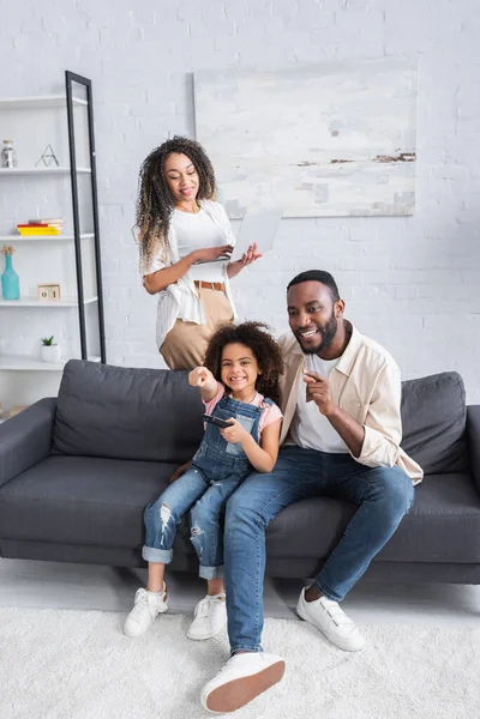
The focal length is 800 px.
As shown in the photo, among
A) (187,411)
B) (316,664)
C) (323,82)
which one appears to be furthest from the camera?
(323,82)

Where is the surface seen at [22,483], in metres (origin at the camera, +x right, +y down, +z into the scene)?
(-0.67, 0.38, 2.48)

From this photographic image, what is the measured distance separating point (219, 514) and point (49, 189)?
267cm

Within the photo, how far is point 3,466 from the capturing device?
2494 millimetres

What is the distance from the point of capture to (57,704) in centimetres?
194

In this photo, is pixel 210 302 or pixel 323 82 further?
pixel 323 82

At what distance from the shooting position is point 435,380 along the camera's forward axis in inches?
103

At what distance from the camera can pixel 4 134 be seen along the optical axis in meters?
4.34

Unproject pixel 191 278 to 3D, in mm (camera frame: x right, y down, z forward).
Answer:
(-174, -290, 2869)

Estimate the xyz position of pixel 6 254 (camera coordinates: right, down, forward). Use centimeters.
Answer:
(-127, -57, 436)

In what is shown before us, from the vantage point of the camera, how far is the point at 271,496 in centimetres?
225

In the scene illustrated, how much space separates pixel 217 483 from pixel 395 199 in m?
2.19

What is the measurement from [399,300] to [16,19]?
247cm

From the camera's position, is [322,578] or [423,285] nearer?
[322,578]

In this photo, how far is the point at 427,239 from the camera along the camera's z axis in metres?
4.05

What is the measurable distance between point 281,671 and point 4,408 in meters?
3.04

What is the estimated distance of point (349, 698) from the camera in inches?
76.5

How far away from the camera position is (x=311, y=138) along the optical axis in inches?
158

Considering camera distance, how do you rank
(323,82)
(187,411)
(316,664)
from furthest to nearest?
1. (323,82)
2. (187,411)
3. (316,664)

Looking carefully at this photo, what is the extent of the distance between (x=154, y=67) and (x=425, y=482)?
270 centimetres

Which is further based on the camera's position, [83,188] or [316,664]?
[83,188]

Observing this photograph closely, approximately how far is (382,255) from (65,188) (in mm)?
1733

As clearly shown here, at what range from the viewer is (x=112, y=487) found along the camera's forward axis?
8.00 feet
